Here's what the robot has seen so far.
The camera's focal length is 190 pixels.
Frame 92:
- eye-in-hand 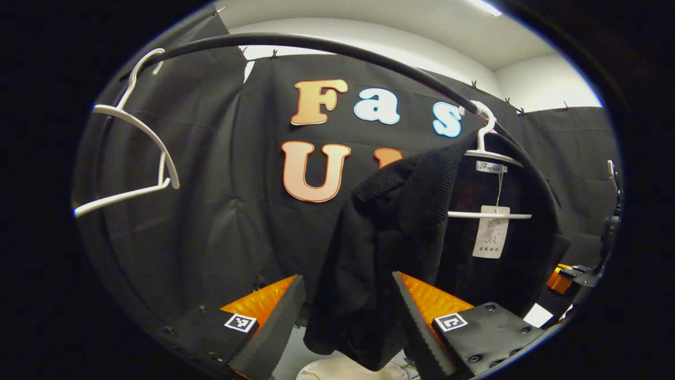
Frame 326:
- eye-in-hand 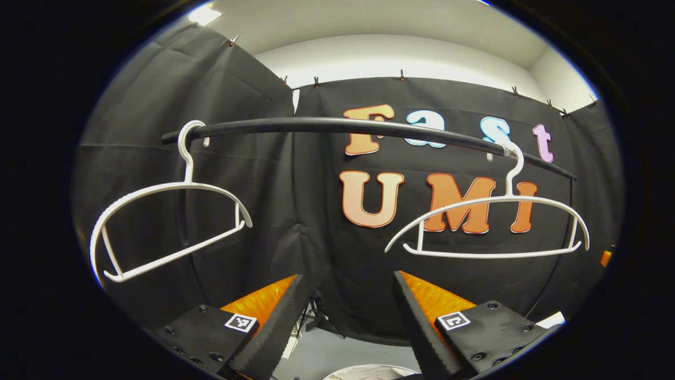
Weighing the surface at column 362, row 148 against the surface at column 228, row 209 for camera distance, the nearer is the surface at column 228, row 209.
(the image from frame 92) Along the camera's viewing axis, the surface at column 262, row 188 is 39.1 inches out.
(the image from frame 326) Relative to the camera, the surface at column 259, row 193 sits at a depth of 33.5 inches.
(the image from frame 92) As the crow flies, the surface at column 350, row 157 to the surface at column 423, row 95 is 25.6 inches.
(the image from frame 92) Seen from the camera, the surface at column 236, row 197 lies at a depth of 36.5 inches.
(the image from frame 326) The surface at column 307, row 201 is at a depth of 44.3 inches.
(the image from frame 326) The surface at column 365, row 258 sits 39.2 inches from the camera.
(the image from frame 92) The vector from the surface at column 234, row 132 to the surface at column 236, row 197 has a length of 16.7 inches.
